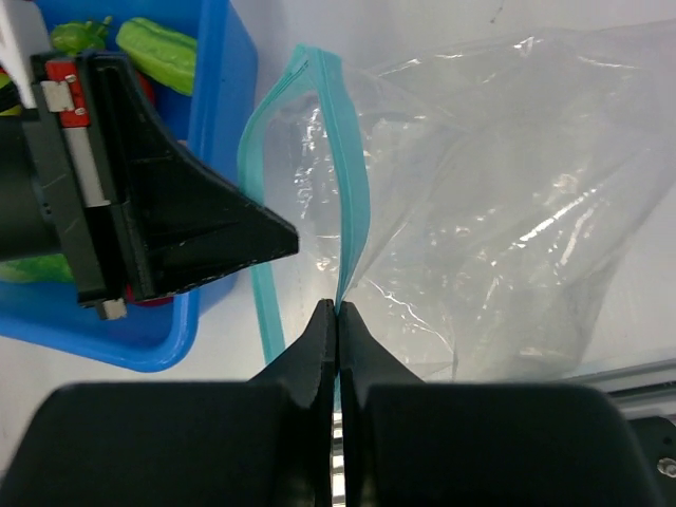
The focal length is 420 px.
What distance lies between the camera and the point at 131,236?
0.563 feet

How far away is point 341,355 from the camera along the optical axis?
0.10 m

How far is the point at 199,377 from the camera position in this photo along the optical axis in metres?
0.43

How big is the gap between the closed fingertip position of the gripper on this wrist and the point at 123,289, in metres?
0.10

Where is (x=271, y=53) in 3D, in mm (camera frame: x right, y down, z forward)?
(-65, -191, 383)

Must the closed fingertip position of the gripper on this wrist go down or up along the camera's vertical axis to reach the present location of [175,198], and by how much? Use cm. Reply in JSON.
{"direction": "up", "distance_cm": 4.7}

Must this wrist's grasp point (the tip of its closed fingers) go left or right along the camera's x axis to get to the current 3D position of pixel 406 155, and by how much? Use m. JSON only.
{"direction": "right", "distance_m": 0.056}

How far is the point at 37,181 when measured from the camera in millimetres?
149

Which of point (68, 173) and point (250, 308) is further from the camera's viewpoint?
point (250, 308)

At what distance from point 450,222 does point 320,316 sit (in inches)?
9.87

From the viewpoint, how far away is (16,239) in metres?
0.15

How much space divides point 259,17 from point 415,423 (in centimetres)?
43.2

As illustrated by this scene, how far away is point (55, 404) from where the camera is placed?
0.03 metres

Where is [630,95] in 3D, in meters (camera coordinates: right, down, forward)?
(0.226, -0.127, 0.320)

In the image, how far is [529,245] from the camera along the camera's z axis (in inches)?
13.57

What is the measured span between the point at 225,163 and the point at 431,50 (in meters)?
0.20

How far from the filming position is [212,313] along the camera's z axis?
417 millimetres

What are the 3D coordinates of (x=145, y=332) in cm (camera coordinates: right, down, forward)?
(-15.4, 5.8, 32.1)

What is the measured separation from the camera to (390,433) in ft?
0.11

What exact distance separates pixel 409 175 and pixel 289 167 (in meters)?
0.10

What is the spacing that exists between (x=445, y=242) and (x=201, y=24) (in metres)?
0.24

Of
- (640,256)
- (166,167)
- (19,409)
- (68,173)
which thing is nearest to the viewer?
(68,173)

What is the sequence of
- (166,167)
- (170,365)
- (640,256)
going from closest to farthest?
(166,167)
(170,365)
(640,256)

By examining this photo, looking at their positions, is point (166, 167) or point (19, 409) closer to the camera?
point (166, 167)

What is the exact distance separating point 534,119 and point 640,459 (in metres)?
0.36

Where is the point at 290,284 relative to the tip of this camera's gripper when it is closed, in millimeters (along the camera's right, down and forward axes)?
(-47, 6, 245)

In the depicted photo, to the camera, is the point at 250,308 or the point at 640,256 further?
the point at 250,308
